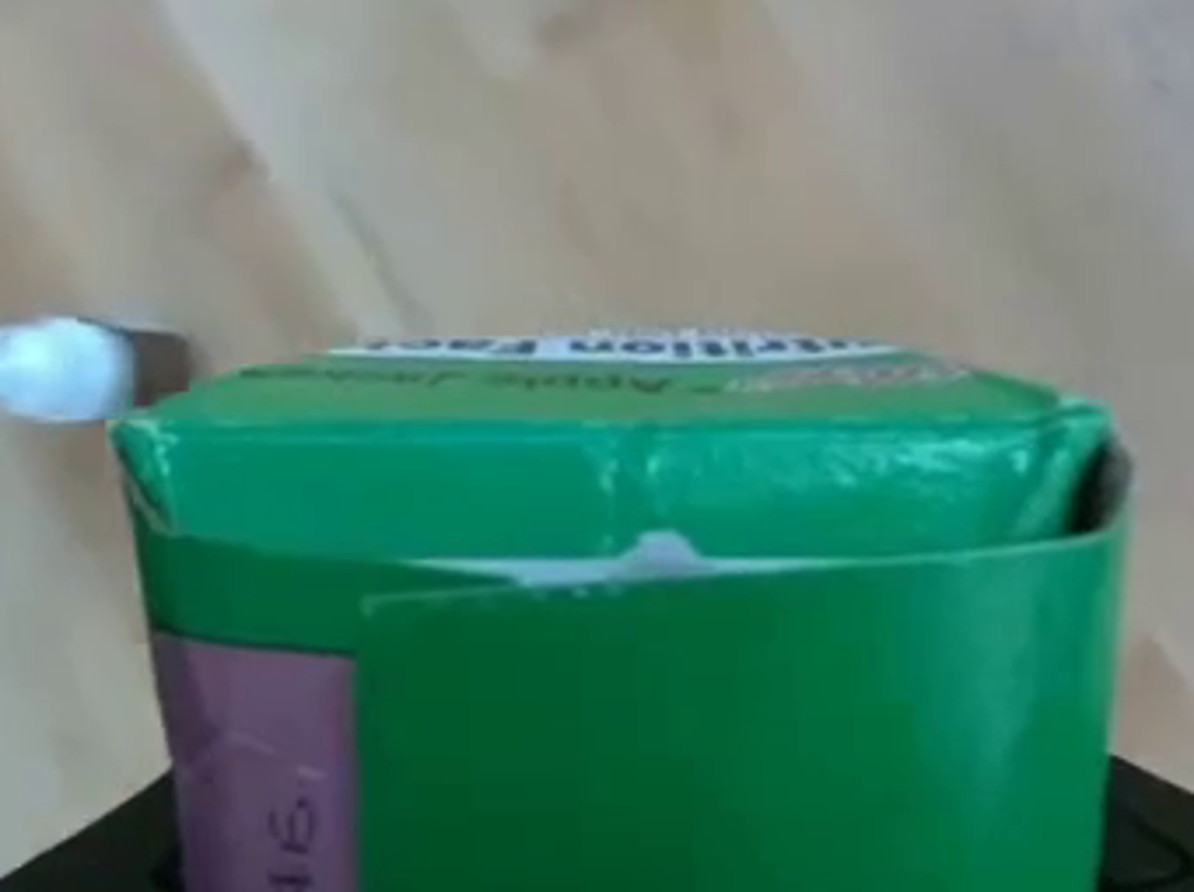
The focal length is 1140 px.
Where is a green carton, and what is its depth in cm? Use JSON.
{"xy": [632, 606], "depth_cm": 4.9}
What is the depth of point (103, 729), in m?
0.23
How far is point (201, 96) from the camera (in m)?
0.22
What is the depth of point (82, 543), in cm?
23.1
